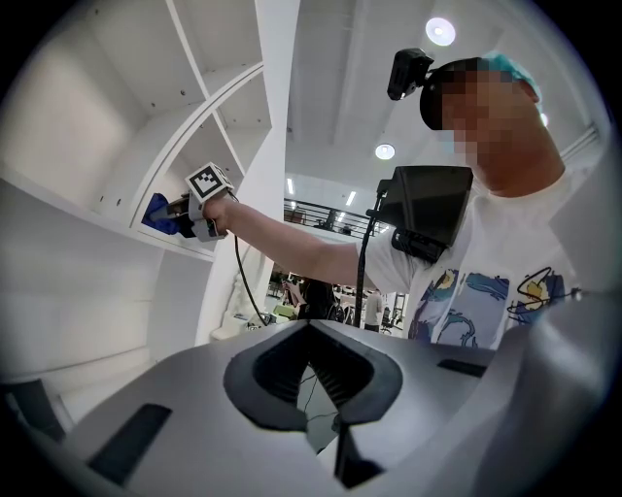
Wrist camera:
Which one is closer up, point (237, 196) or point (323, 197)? point (237, 196)
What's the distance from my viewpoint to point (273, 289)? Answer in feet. 16.0 feet
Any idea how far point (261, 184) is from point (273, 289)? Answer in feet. 14.0 feet
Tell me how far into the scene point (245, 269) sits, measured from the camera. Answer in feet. 3.9 feet
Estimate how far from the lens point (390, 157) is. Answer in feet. 11.6 feet
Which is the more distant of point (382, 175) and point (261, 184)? point (382, 175)
